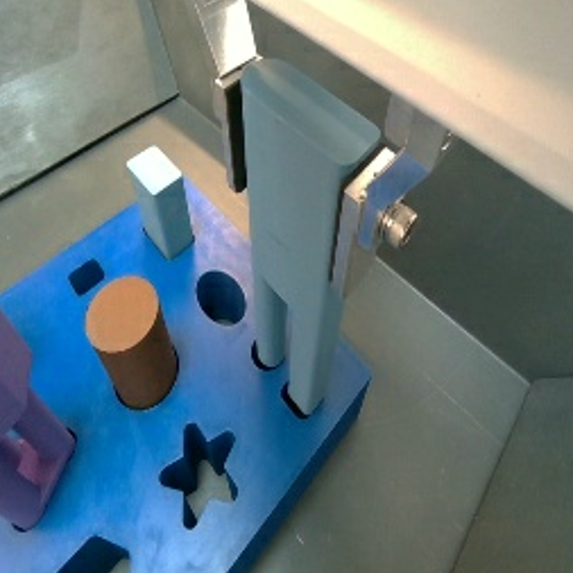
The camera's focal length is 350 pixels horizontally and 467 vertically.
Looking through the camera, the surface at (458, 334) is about 32 centimeters away.
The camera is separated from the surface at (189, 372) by 24 centimeters.
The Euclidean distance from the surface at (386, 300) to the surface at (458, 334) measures 7 centimeters.
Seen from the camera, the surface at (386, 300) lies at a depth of 33 centimeters.
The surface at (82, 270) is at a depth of 28 centimeters.
